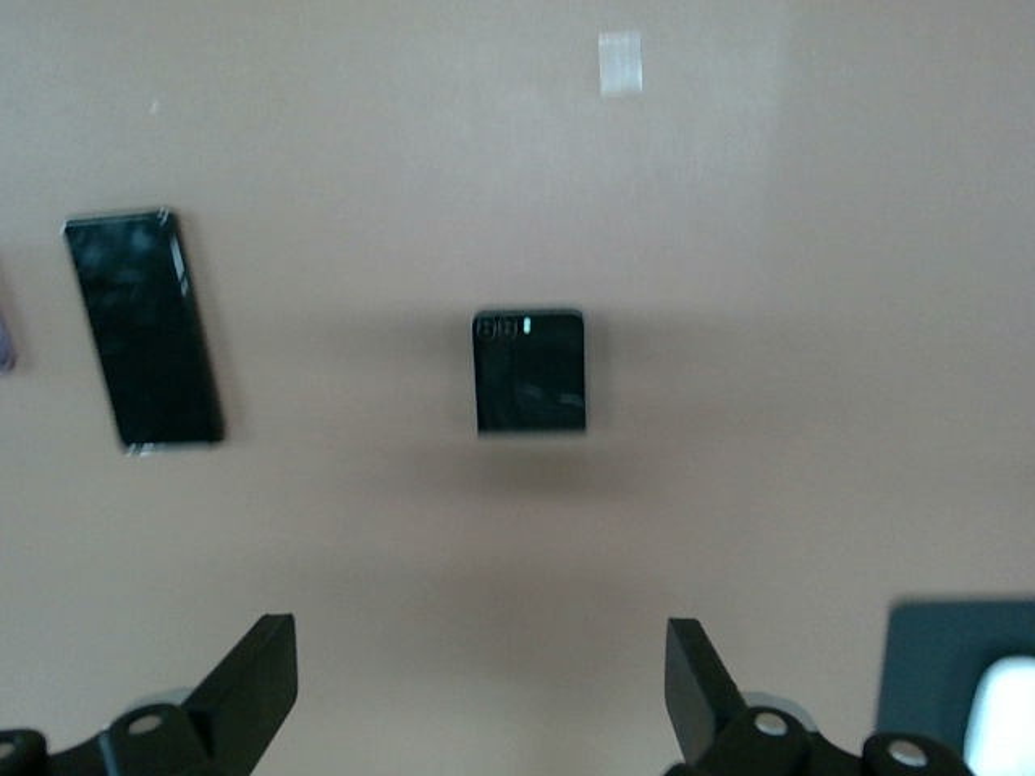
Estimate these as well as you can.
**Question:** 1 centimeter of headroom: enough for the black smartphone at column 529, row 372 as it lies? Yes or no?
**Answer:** no

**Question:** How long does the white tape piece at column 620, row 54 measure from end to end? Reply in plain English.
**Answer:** 3.3 centimeters end to end.

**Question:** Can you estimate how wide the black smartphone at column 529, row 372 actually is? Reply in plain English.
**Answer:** Looks like 6.8 centimeters.

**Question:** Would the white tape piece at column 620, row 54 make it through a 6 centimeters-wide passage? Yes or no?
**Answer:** yes

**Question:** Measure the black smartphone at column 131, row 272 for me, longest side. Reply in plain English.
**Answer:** close to 15.5 centimeters

